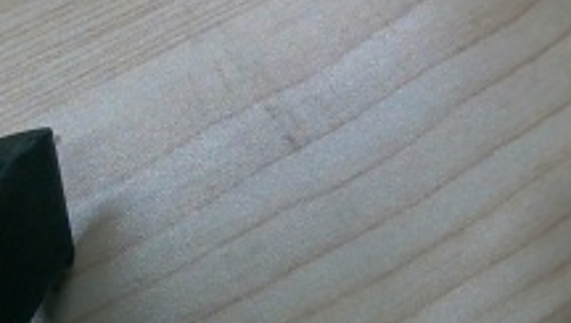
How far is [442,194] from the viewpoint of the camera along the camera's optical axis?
100mm

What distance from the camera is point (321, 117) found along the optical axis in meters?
0.10

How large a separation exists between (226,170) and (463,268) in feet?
0.14

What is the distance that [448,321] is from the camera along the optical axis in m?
0.09

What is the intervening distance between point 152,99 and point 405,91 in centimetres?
4.7

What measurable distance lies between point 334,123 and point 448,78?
24 mm

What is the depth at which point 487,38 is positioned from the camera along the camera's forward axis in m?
0.11

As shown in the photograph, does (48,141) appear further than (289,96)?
No

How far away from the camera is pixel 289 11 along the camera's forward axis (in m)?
0.11

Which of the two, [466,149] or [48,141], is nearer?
[48,141]

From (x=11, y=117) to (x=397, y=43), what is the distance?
73mm

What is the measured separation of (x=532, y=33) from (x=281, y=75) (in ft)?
0.17

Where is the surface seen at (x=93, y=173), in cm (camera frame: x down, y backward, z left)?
(0.2, -10.1, 3.3)

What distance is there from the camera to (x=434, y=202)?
99mm

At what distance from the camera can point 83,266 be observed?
0.313 feet

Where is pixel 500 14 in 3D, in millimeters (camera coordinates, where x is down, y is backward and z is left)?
(-30, -114, -44)

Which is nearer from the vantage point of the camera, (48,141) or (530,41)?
(48,141)

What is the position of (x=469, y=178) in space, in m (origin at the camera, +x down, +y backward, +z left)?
(0.003, -0.101, -0.033)

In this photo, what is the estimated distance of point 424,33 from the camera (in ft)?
0.37

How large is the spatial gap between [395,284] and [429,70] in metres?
0.04

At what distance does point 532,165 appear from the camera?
0.334ft
